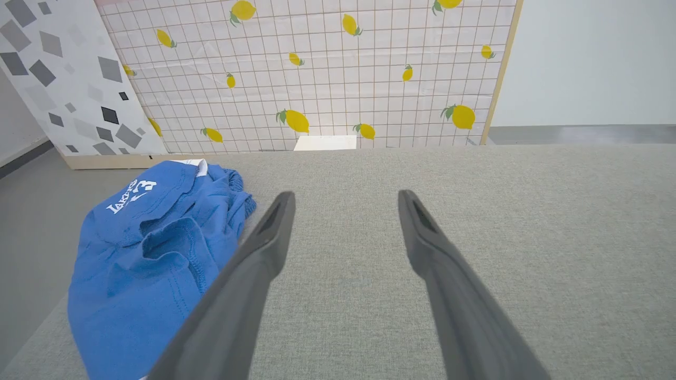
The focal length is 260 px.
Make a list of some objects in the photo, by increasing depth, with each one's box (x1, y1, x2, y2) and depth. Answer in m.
- blue cloth garment: [68, 160, 256, 380], 0.234 m
- lemon print panel: [342, 14, 363, 36], 0.753 m
- lemon print panel: [157, 29, 177, 48], 0.808 m
- white diamond-patterned panel: [0, 0, 167, 155], 0.862 m
- lemon print panel: [441, 104, 475, 129], 0.891 m
- lemon print panel: [353, 124, 375, 140], 0.955 m
- lemon print panel: [276, 109, 309, 133], 0.957 m
- lemon print panel: [201, 128, 223, 142], 1.021 m

